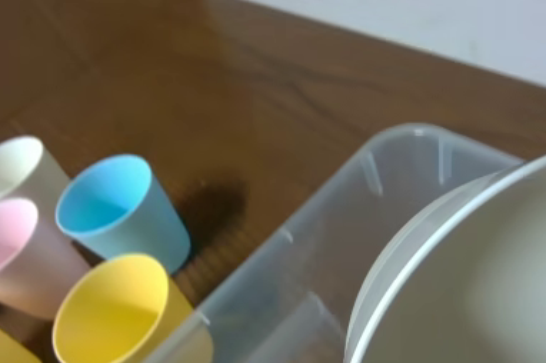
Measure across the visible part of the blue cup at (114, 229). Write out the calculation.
True span: about 6.5 cm
Opposite edges: (86, 246), (166, 198)
Apparent span = sqrt((166 - 86)^2 + (246 - 198)^2) = 93 px
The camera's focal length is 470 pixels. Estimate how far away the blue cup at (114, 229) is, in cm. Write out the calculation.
Depth = focal length * true span / apparent span = 470 * 6.5 / 93 = 32.8 cm
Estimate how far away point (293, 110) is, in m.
0.497
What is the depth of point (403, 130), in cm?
22.7
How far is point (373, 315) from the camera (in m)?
0.088
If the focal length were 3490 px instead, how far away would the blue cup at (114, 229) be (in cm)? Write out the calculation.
Depth = focal length * true span / apparent span = 3490 * 6.5 / 93 = 243.9 cm
